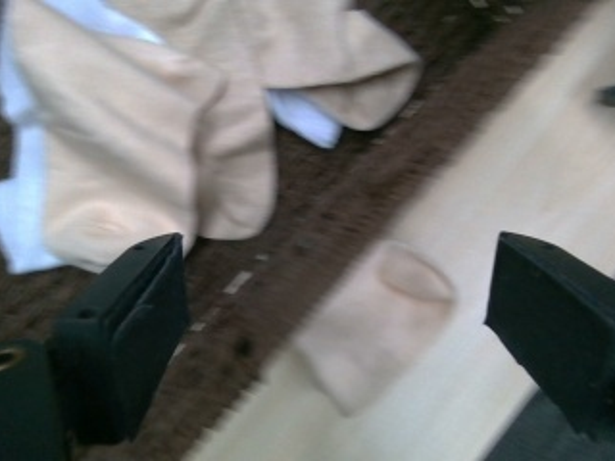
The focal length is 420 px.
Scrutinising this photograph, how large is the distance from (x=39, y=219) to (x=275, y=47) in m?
0.151

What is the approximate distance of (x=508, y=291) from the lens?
0.089 metres

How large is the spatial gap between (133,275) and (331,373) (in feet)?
0.648

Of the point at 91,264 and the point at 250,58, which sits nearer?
the point at 91,264

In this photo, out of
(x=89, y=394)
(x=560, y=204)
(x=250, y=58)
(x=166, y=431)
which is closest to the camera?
(x=89, y=394)

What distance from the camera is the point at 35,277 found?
21.7cm

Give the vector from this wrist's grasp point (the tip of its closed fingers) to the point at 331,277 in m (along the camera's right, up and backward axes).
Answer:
(0.001, -0.008, -0.025)

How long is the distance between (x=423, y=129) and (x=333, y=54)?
0.069m

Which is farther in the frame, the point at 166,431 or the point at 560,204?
the point at 560,204

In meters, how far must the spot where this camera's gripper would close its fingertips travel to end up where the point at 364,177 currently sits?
0.086

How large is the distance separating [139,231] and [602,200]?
29.6 cm

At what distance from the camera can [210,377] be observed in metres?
0.150

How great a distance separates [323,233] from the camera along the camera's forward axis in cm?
17.7

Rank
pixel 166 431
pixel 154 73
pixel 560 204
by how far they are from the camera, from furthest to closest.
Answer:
pixel 560 204
pixel 154 73
pixel 166 431

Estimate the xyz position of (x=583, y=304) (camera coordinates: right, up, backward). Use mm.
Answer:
(45, -12, -69)

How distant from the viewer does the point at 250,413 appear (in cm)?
24.0

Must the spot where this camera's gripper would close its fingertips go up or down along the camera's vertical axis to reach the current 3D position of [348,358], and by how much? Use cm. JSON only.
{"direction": "down", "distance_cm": 6.9}

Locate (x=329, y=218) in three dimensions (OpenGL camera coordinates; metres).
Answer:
(0.010, 0.006, -0.185)

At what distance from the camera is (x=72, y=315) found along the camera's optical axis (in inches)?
2.45

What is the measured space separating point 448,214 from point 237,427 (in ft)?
0.595

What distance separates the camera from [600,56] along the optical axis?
11.38 inches

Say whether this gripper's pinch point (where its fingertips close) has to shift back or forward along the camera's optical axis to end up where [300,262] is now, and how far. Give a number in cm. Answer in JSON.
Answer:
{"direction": "forward", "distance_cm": 5.7}

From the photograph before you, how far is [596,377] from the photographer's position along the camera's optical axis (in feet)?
0.220

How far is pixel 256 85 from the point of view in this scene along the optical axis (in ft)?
0.719

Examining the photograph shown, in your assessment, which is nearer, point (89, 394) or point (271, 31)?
point (89, 394)

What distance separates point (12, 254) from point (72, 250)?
36 mm

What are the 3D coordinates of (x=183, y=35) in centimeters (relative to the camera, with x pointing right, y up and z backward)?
(-6.4, 10.0, -21.2)
